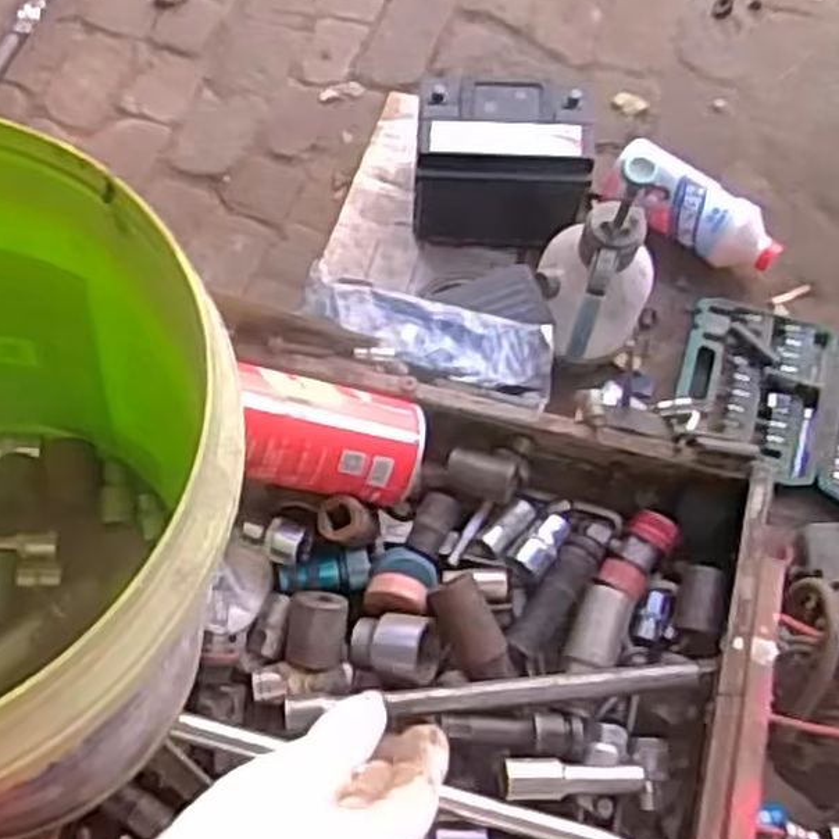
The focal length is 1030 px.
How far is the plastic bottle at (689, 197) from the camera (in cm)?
144.7
